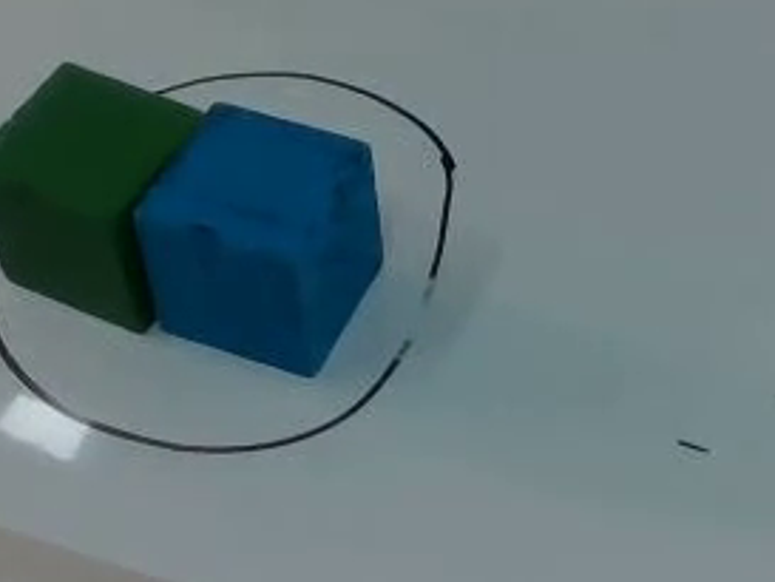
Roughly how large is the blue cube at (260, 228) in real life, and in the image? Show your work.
True span ~ 6.5 cm
Opposite edges: (222, 347), (294, 122)
Apparent span = sqrt((294 - 222)**2 + (347 - 122)**2) = 236 px
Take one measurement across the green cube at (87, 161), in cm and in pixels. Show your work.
True span ~ 6.5 cm
Opposite edges: (41, 295), (116, 80)
Apparent span = sqrt((116 - 41)**2 + (295 - 80)**2) = 228 px
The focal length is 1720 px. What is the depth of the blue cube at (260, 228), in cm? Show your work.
Distance = focal length * true span / apparent span = 1720 * 6.5 / 236 = 47.4 cm
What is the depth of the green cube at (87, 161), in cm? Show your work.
Distance = focal length * true span / apparent span = 1720 * 6.5 / 228 = 49.0 cm
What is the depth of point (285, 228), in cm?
45.1
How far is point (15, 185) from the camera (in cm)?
46.9
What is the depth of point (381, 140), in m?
0.55
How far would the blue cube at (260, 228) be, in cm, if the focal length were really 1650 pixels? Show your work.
Distance = focal length * true span / apparent span = 1650 * 6.5 / 236 = 45.4 cm
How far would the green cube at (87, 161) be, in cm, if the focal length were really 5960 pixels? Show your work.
Distance = focal length * true span / apparent span = 5960 * 6.5 / 228 = 169.9 cm
